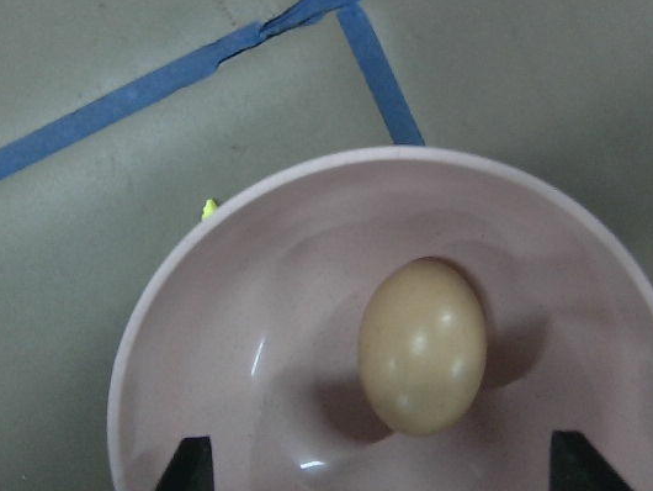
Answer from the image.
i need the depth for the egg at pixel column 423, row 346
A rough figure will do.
17 cm
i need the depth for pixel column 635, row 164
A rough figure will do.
20 cm
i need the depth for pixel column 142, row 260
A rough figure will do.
21 cm
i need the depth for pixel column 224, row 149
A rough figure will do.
20 cm
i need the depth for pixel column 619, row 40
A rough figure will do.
19 cm
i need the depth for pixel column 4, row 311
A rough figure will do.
21 cm
